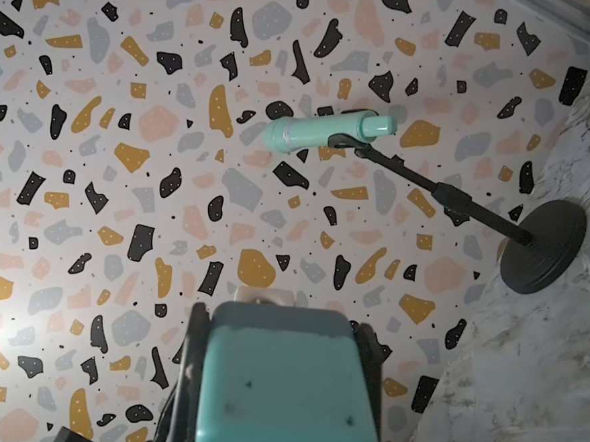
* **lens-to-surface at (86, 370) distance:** 66.3 centimetres
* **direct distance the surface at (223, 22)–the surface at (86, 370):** 55.0 centimetres
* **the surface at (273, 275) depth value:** 70.7 centimetres
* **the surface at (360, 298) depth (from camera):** 71.8 centimetres
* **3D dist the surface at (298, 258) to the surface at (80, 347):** 36.8 centimetres
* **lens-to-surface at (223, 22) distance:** 71.8 centimetres
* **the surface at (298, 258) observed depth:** 71.2 centimetres
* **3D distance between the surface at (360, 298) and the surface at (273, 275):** 14.1 centimetres
